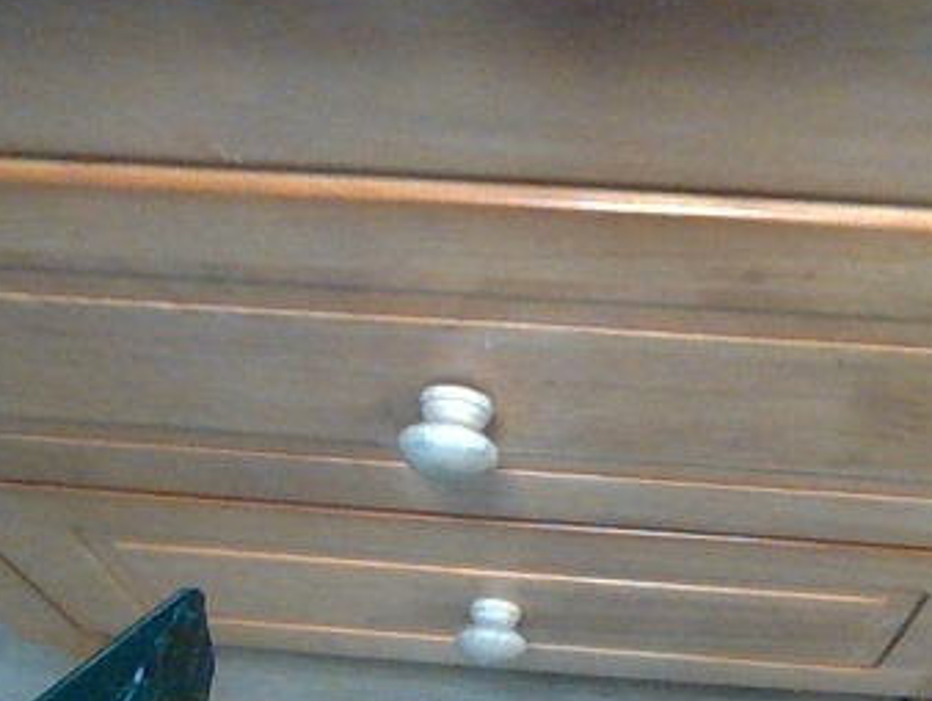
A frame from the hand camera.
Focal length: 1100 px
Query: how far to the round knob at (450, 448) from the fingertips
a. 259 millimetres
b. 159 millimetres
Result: b. 159 millimetres
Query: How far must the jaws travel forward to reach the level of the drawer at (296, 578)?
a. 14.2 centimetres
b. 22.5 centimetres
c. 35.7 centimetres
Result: b. 22.5 centimetres
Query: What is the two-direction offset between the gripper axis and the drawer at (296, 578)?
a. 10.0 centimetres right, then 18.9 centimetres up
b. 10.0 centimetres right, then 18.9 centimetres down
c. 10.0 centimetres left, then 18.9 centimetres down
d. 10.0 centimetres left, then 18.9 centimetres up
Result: c. 10.0 centimetres left, then 18.9 centimetres down
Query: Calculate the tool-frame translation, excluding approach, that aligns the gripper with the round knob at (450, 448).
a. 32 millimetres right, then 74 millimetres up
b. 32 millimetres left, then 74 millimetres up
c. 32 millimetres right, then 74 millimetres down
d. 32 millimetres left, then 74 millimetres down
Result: d. 32 millimetres left, then 74 millimetres down
